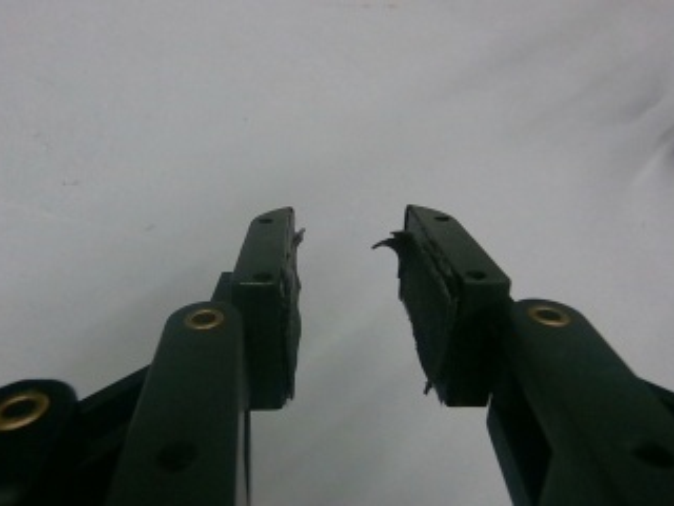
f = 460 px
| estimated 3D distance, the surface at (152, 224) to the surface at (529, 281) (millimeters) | 138 |
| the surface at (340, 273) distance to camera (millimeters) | 158 |
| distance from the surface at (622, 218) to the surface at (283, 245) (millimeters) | 171 |
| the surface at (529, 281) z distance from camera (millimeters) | 174 |
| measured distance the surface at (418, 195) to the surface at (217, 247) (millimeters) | 80 |
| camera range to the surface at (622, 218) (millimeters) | 199 |
